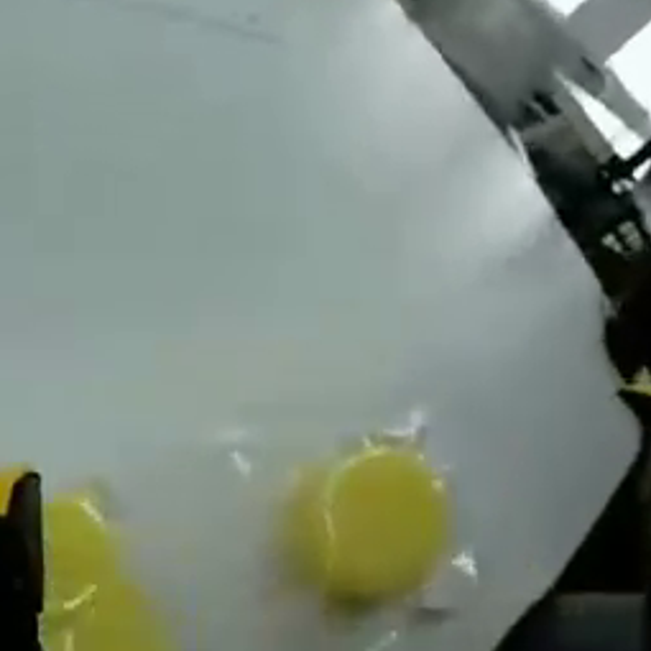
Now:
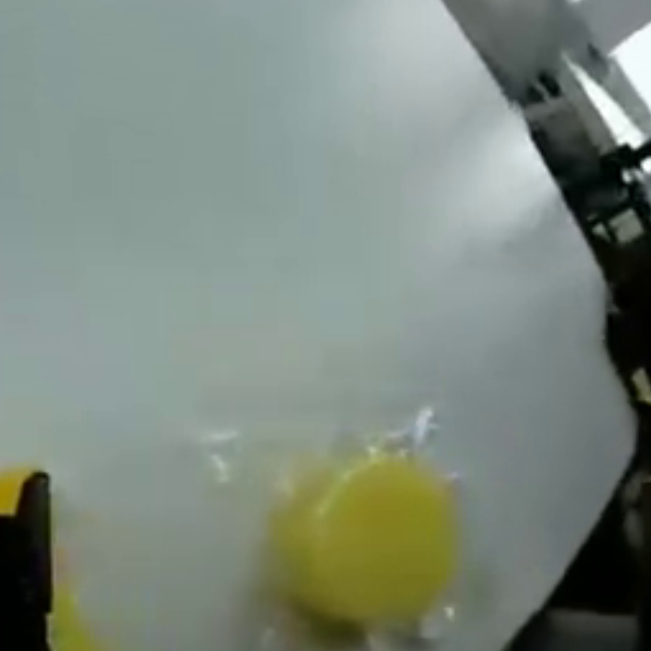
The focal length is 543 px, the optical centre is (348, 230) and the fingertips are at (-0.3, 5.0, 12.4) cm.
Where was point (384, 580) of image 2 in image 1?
[385, 560]
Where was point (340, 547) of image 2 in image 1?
[343, 531]
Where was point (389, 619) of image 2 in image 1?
[395, 594]
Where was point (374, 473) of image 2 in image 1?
[369, 464]
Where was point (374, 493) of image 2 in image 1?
[369, 482]
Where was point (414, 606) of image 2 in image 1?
[415, 582]
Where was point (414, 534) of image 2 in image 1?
[410, 514]
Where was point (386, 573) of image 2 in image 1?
[386, 553]
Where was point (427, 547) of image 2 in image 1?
[424, 530]
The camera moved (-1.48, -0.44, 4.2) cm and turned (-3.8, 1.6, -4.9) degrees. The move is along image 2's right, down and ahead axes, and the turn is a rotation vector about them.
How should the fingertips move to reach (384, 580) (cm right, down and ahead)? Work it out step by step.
In image 1: (385, 560)
Lens distortion: too large to triangulate
Depth ≈ 17.6 cm
Right of the camera ≈ 1.4 cm
Down from the camera ≈ 13.4 cm
Offset = (right, down, depth) − fingertips = (1.4, 13.4, 17.6) − (-0.3, 5.0, 12.4) = (1.7, 8.4, 5.2) cm
Between the fingers? no
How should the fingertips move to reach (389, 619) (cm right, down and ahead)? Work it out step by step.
In image 1: (395, 594)
Lens distortion: too large to triangulate
Depth ≈ 17.2 cm
Right of the camera ≈ 1.6 cm
Down from the camera ≈ 15.2 cm
Offset = (right, down, depth) − fingertips = (1.6, 15.2, 17.2) − (-0.3, 5.0, 12.4) = (1.9, 10.2, 4.8) cm
Between the fingers? no
